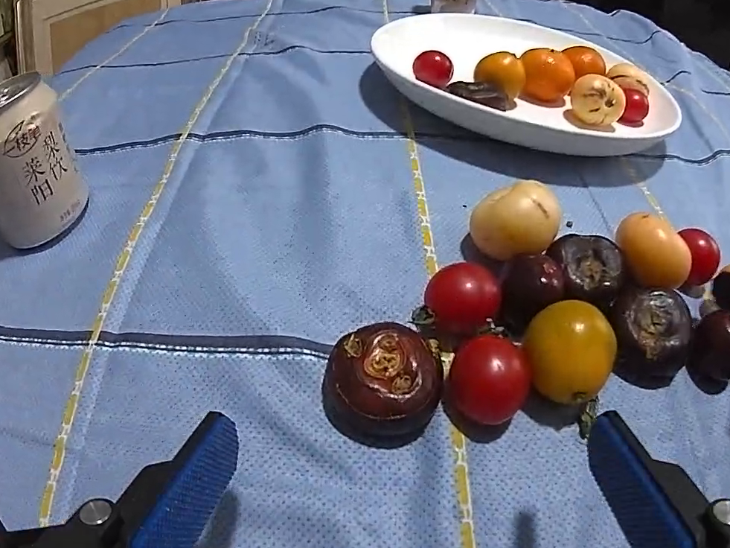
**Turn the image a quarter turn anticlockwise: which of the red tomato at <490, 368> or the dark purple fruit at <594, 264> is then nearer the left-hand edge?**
The dark purple fruit

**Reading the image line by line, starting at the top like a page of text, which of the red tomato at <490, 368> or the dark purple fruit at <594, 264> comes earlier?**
The dark purple fruit

